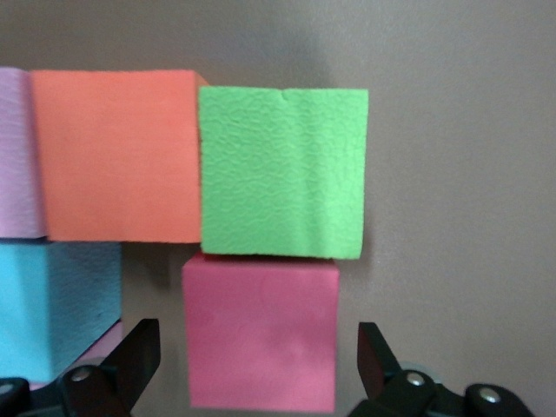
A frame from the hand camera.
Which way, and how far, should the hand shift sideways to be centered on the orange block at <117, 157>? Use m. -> left 0.048 m
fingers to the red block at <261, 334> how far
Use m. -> 0.038 m
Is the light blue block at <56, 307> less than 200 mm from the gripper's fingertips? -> yes
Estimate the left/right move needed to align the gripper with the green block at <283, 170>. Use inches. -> right 0.4 in
